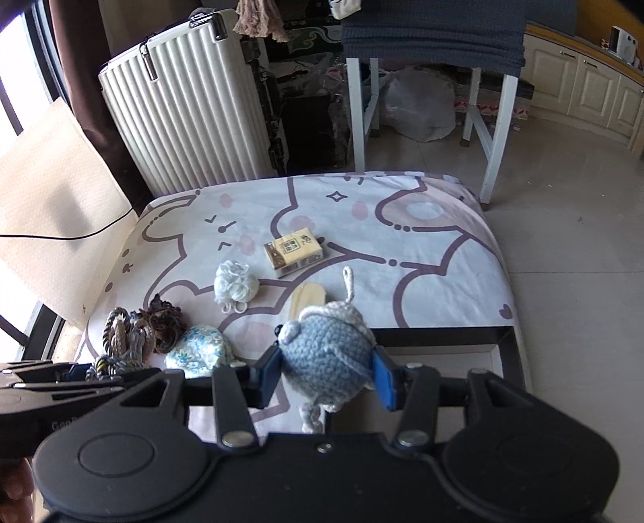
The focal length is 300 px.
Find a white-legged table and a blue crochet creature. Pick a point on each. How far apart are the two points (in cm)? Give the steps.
White-legged table: at (434, 48), depth ≈ 42.5 cm
Blue crochet creature: at (326, 349), depth ≈ 12.6 cm
Offset in the image plane ≈ 51.9 cm
Depth offset = 42.5 - 12.6 = 29.9 cm
Straight-line distance = sqrt(offset in the image plane^2 + depth offset^2) = sqrt(51.9^2 + 29.9^2) = 59.9 cm
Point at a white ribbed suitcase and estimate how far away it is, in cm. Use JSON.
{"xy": [189, 108], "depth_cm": 49.3}
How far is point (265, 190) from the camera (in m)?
0.563
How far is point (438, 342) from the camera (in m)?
0.314
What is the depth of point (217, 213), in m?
0.550
